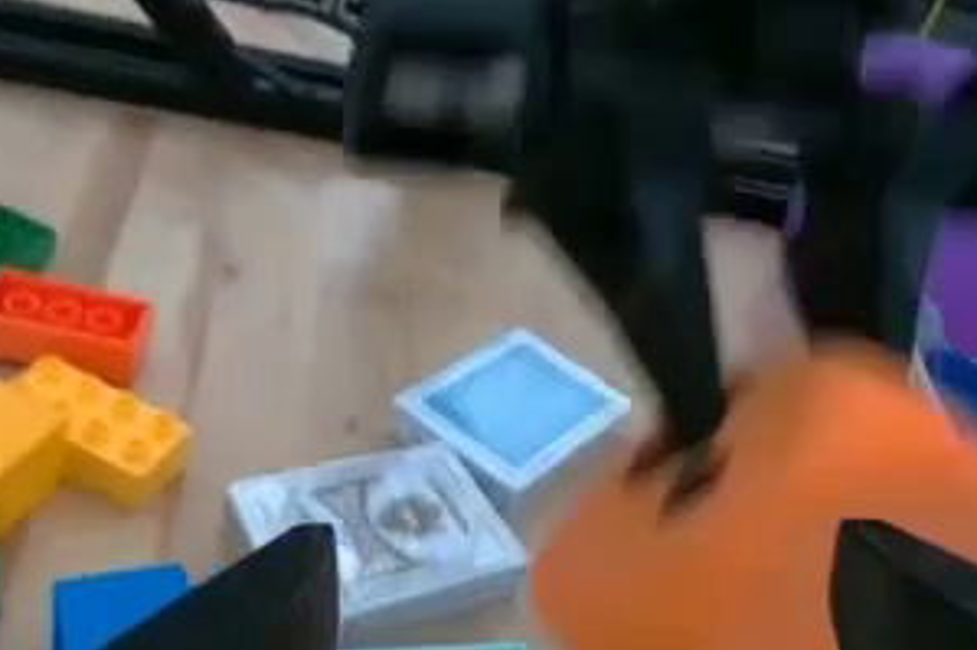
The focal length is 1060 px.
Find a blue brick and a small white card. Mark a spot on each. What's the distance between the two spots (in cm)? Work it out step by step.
Blue brick: at (106, 602), depth ≈ 30.5 cm
Small white card: at (514, 406), depth ≈ 44.4 cm
Offset in the image plane ≈ 13.3 cm
Depth offset = 44.4 − 30.5 = 13.9 cm
Straight-line distance = √(offset in the image plane² + depth offset²) = √(13.3² + 13.9²) = 19.2 cm
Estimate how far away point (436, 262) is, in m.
0.552
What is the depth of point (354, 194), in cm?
58.5
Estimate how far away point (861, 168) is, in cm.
24.4
